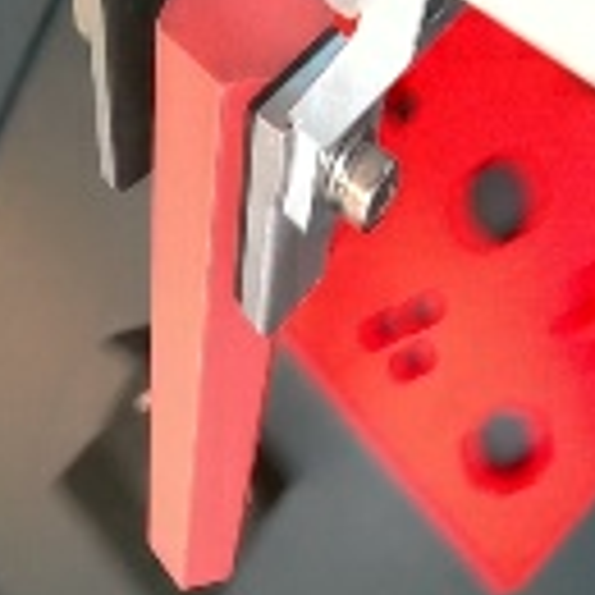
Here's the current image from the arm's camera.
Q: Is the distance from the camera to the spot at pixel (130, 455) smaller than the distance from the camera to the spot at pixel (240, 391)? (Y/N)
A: N
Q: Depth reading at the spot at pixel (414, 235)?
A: 39.2 cm
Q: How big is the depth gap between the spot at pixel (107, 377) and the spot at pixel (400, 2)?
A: 38.9 cm
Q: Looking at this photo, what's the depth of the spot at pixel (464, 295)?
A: 38.7 cm
